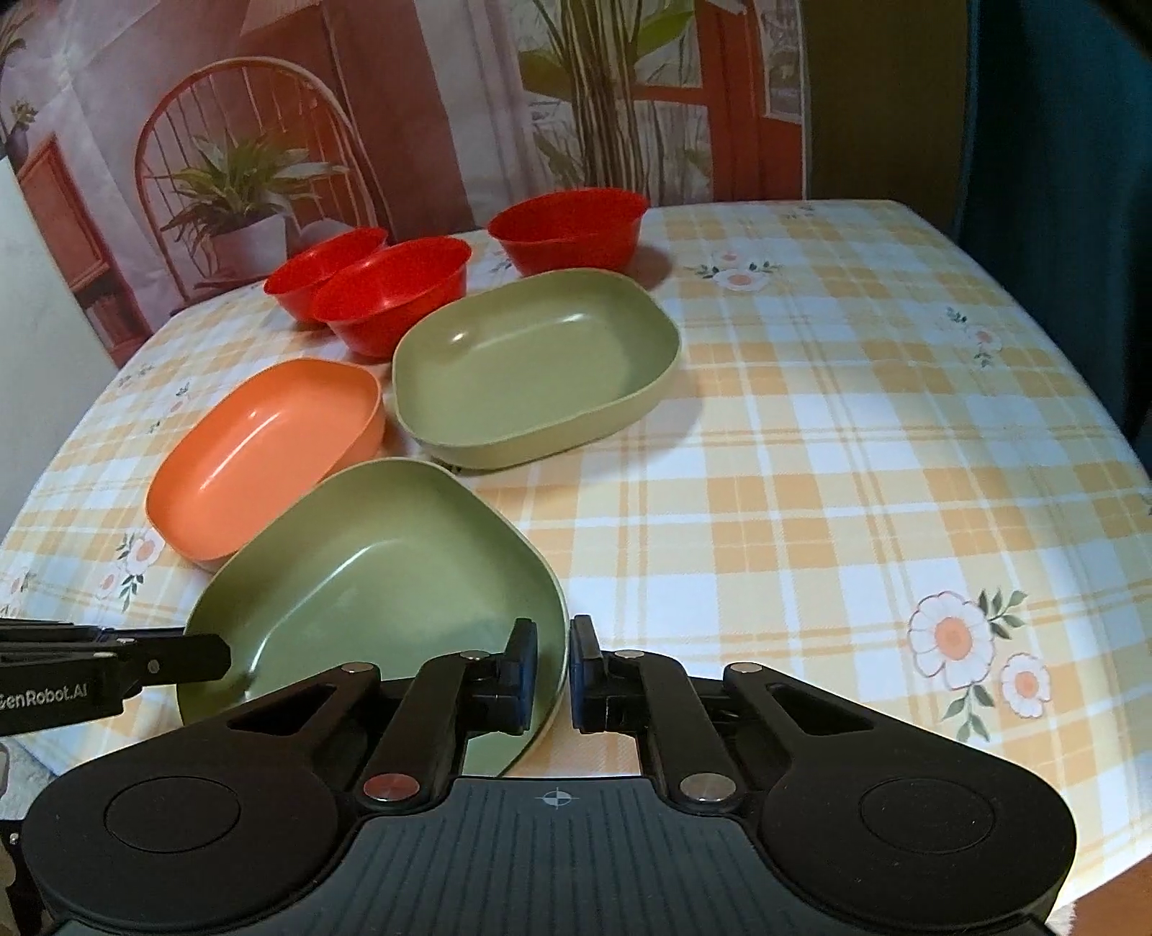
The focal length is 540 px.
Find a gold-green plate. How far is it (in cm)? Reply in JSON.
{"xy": [530, 369], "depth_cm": 31.3}
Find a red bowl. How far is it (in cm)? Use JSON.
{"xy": [546, 245], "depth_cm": 32.7}
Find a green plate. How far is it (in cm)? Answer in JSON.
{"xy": [389, 567], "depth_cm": 20.7}
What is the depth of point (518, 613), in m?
0.177
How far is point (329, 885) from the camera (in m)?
0.039
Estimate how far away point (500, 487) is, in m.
0.259
